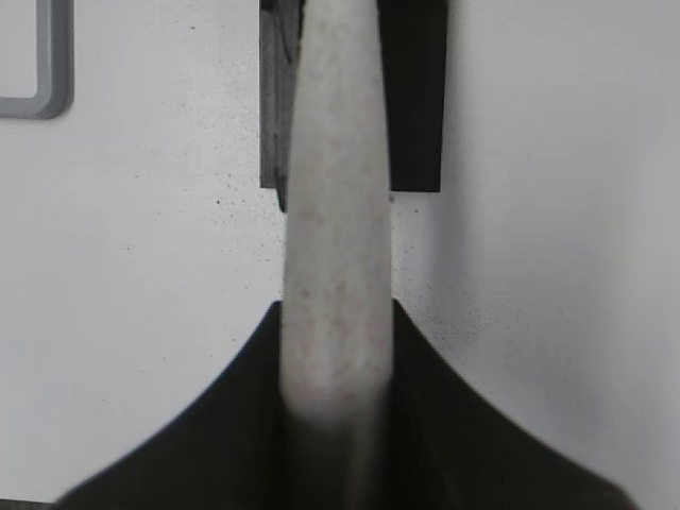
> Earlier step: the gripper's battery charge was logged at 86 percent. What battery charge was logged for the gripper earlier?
The gripper's battery charge was logged at 86 percent.
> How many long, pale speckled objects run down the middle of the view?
One
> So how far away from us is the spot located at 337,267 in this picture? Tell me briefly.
I'd say 8.8 centimeters.
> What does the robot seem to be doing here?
Possibly handling a long, pale object
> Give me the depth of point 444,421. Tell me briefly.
About 7.3 centimeters.
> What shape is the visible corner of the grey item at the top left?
Rounded
